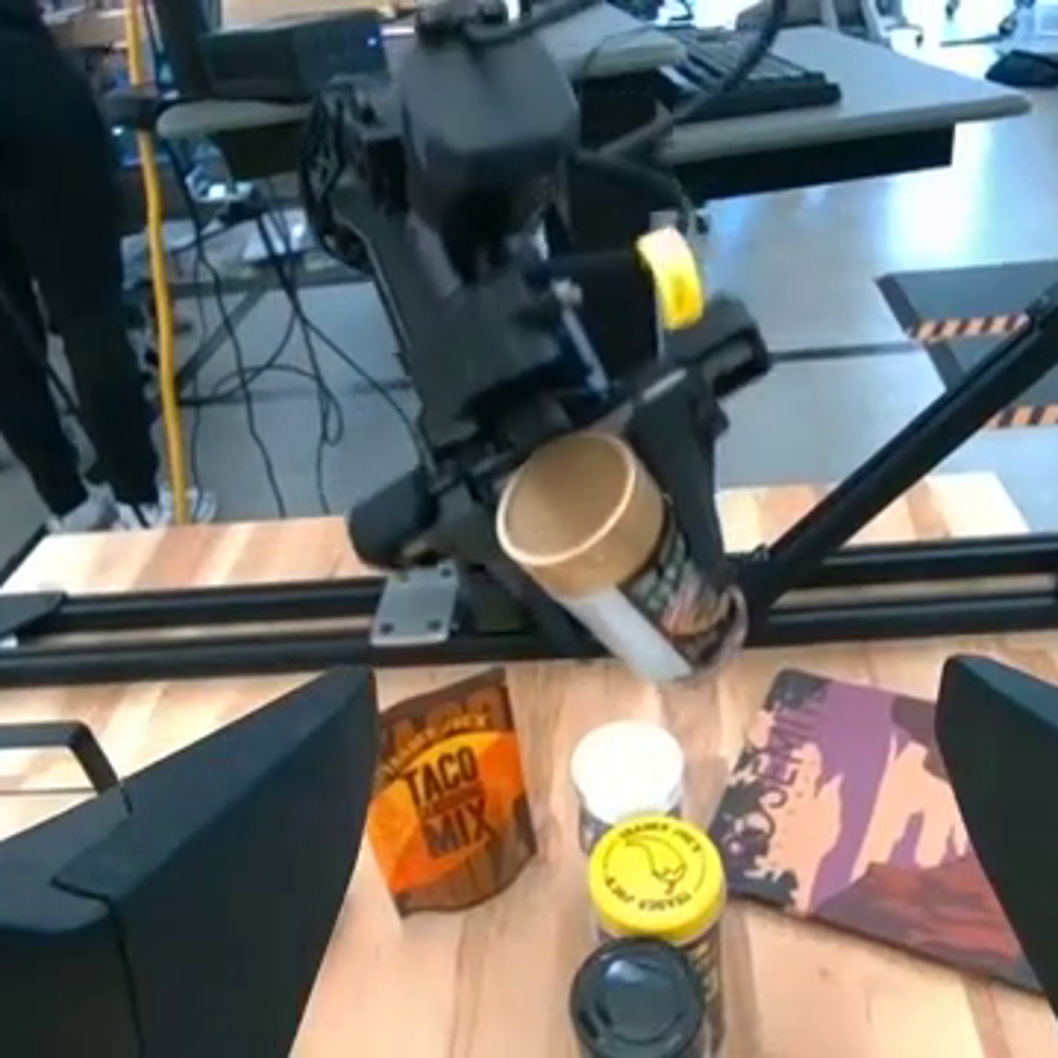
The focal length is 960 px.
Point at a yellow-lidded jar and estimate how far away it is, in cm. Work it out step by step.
Location: (653, 871)
Edges: (606, 934), (718, 934)
Apparent size = 718 - 606 = 112 px
True size ≈ 4.0 cm
Depth = focal length * true size / apparent size = 960 * 4.0 / 112 = 34.3 cm
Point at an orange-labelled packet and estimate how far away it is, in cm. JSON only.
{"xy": [451, 818], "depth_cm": 43.5}
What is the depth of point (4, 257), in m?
1.824
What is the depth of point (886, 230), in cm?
333.3
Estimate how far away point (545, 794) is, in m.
0.512
